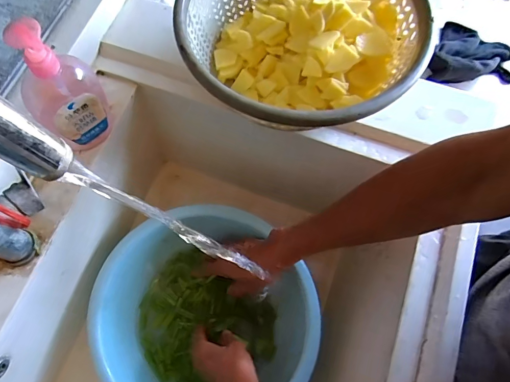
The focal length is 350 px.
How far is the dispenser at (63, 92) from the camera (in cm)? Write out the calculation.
Edge pixels: (2, 38), (109, 133)
Real span: about 17.5 cm
Span in pixels = sqrt((109 - 2)^2 + (133 - 38)^2) = 143 px
Distance from the camera = focal length * real span / span in pixels = 350 * 17.5 / 143 = 42.8 cm
